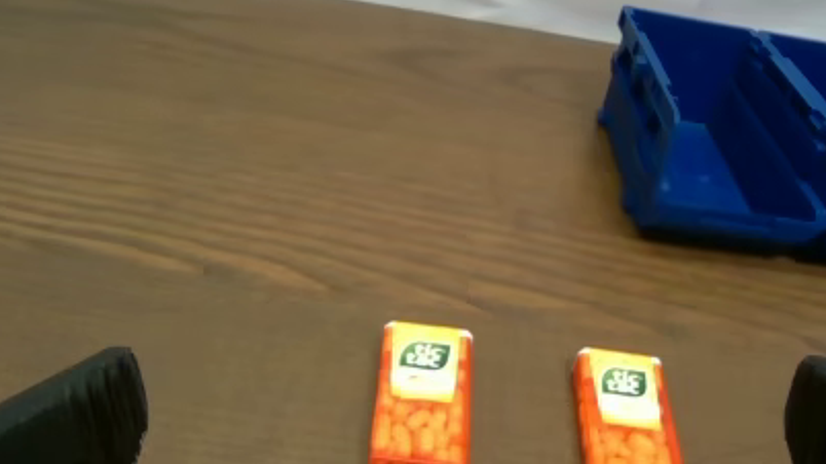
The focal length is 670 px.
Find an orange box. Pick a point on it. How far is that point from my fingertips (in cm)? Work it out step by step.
Where the fingertips would meet: at (453, 395), depth ≈ 9.6 cm
Orange box: at (422, 393), depth ≈ 26.1 cm
Ahead = object depth - fingertip depth = 26.1 - 9.6 = 16.5 cm
Right of the fingertips ≈ -1.2 cm
Down from the fingertips ≈ 6.0 cm
Straight-line distance = √(ahead² + right² + down²) = √(16.5² + (-1.2)² + 6.0²) = 17.6 cm
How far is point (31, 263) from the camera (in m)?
0.30
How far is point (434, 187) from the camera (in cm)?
39.2
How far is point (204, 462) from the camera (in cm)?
23.9
